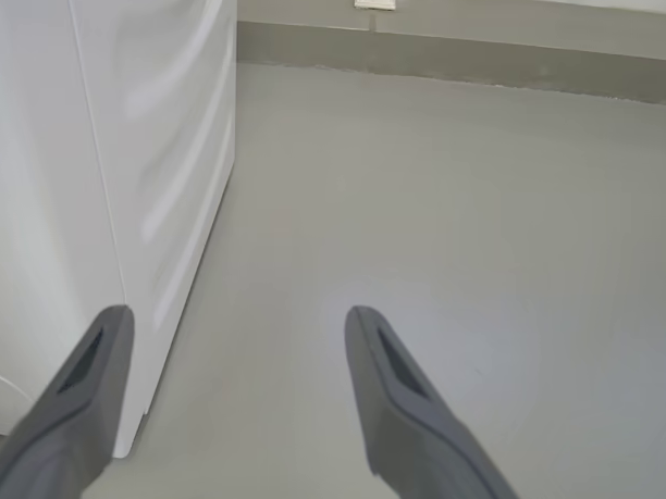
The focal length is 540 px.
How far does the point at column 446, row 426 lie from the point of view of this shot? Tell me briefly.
About 80 mm from the camera.
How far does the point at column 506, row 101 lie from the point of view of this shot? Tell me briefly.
About 919 mm from the camera.
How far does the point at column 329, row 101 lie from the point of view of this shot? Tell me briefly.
About 854 mm from the camera.
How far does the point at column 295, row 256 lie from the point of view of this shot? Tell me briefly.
About 590 mm from the camera.
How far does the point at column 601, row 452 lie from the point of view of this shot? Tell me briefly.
About 474 mm from the camera.
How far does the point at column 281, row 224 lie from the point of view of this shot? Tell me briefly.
About 622 mm from the camera.
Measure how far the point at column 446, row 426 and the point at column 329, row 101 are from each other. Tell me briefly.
About 816 mm.
